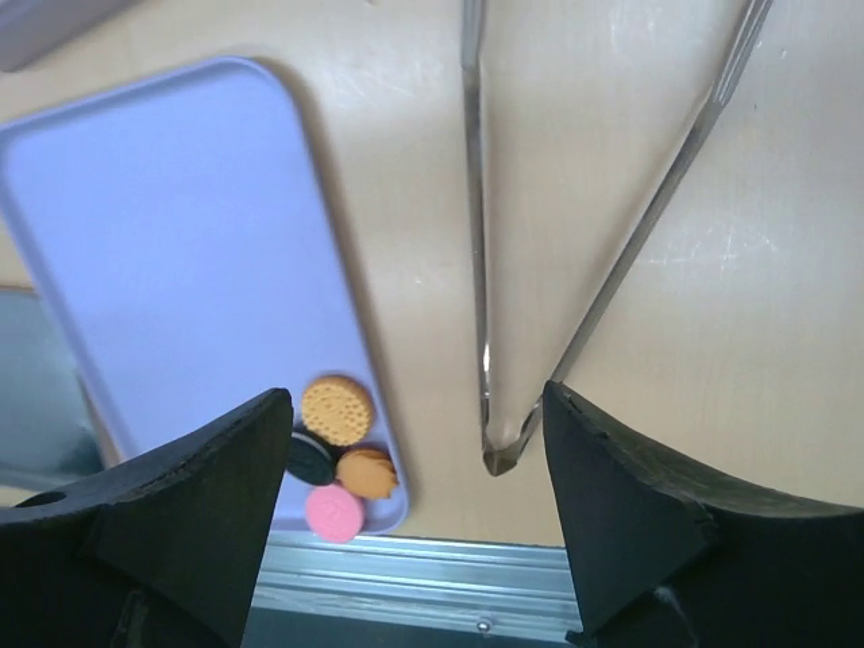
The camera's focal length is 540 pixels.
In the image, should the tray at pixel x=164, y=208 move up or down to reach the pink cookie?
Down.
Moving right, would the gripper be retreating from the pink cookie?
Yes.
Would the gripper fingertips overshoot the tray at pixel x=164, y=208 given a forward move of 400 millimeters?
Yes.
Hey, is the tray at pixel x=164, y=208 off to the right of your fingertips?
No.
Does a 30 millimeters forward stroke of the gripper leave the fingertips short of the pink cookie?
Yes.
